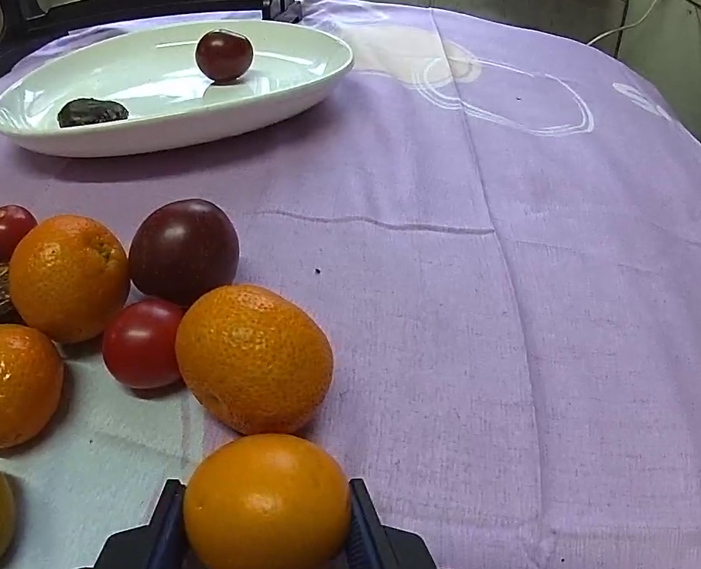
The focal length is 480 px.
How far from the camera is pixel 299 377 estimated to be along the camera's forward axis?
0.115 meters

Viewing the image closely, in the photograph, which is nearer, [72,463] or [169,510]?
[169,510]

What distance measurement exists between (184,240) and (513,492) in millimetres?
130

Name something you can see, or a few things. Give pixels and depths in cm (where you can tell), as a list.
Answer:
- dark red fruit [223,55]: 30.9 cm
- white oval plate [302,82]
- smooth orange [267,511]: 8.7 cm

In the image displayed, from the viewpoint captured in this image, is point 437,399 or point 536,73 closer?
point 437,399

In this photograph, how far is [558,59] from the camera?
0.448 meters

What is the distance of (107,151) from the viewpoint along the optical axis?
0.721ft

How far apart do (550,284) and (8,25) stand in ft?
2.126

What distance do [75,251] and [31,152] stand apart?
192 millimetres

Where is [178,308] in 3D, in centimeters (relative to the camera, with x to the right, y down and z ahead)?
(-5.3, 0.7, 14.2)

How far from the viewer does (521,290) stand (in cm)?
19.1

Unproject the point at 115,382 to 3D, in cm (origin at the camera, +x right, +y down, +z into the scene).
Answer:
(-7.8, 3.1, 14.3)

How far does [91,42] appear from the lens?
0.456 m

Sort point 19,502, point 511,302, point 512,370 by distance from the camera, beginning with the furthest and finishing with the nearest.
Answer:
point 511,302 → point 512,370 → point 19,502

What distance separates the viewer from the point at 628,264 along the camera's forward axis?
21.2 cm

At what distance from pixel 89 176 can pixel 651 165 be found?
37.5cm

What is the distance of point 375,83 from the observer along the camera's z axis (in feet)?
1.124

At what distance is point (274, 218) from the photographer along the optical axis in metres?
0.212
